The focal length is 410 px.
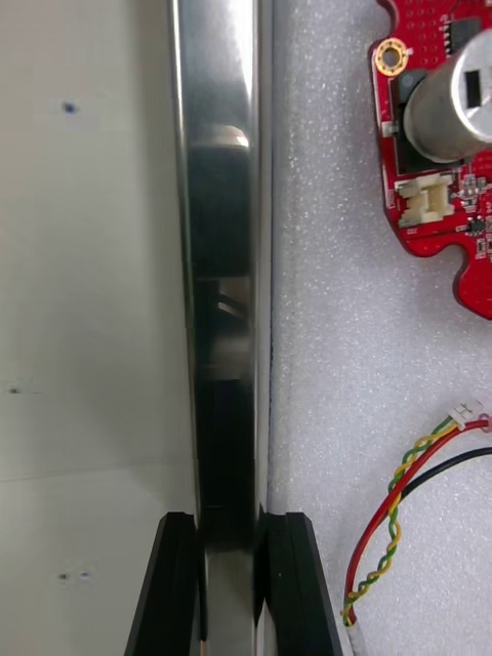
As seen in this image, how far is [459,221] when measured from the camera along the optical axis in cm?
11.1

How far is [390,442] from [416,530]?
0.040 meters

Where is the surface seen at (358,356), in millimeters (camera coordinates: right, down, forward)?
(37, 9, 123)

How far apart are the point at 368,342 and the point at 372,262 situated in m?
0.024

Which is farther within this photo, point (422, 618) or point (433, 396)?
point (422, 618)

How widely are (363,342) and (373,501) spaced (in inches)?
2.32

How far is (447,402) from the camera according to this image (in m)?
0.130

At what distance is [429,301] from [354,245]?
3.0cm

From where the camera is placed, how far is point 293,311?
0.382 ft

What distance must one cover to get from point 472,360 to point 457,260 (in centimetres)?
3.3

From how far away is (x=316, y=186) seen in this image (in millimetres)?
108

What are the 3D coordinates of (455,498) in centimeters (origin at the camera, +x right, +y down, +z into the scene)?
(7.7, 6.0, 14.1)

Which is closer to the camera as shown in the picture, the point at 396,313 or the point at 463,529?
the point at 396,313

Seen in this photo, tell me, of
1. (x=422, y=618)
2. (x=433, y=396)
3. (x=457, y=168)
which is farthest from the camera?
(x=422, y=618)

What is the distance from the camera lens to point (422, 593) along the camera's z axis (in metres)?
0.155

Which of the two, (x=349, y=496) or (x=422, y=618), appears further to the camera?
(x=422, y=618)

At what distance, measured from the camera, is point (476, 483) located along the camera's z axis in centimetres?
14.0

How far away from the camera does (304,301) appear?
0.381 ft

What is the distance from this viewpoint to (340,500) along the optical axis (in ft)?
0.449

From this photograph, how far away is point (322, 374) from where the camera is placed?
0.404ft

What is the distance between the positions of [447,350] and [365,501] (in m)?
0.059

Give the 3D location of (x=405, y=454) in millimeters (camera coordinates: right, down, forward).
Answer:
(56, 43, 135)

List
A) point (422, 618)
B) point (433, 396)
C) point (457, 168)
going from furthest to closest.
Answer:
point (422, 618) > point (433, 396) > point (457, 168)
